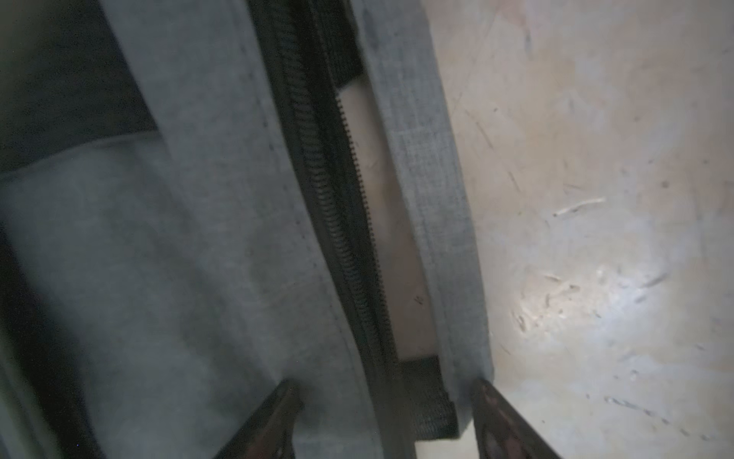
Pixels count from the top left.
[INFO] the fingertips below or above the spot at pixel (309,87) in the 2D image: below
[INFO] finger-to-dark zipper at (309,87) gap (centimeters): 9.3
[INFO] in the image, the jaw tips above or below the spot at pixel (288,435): above
